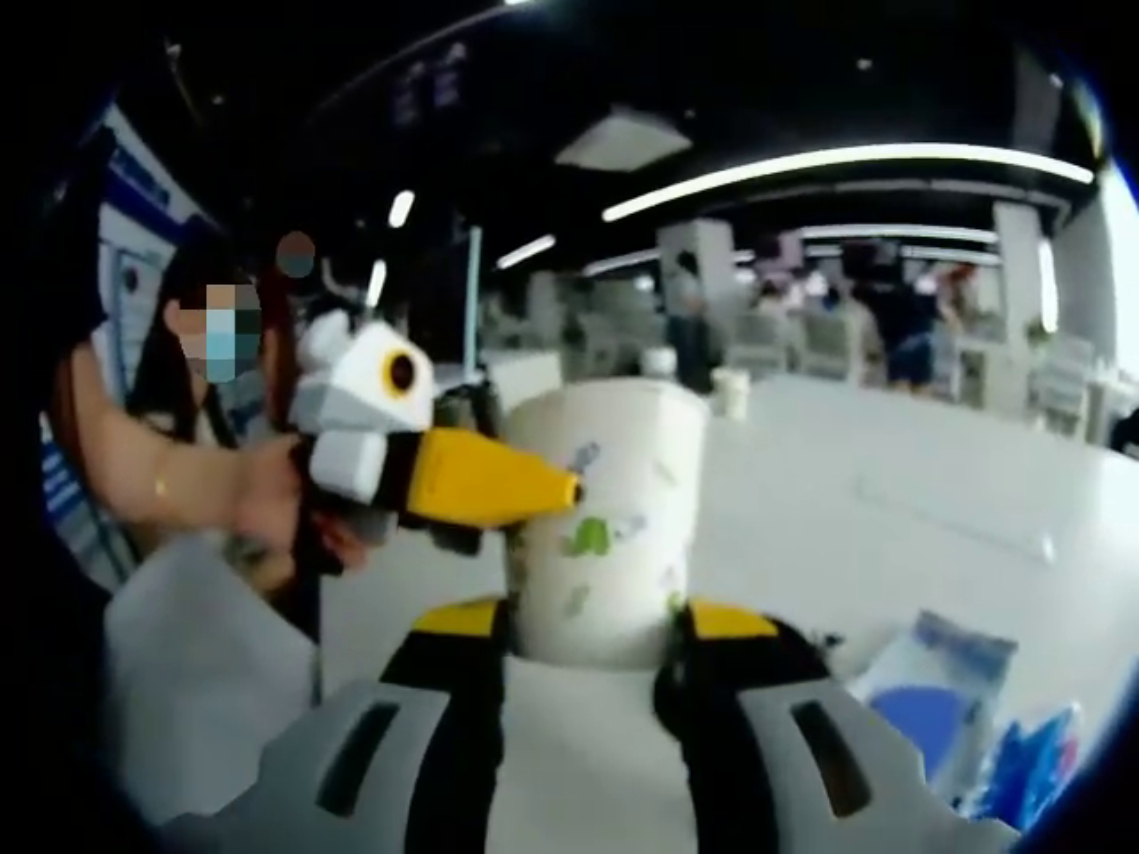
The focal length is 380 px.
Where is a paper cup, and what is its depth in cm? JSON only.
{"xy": [598, 573], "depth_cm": 9.6}
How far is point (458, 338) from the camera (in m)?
0.56
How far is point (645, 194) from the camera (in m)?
4.21
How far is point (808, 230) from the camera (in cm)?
436.7
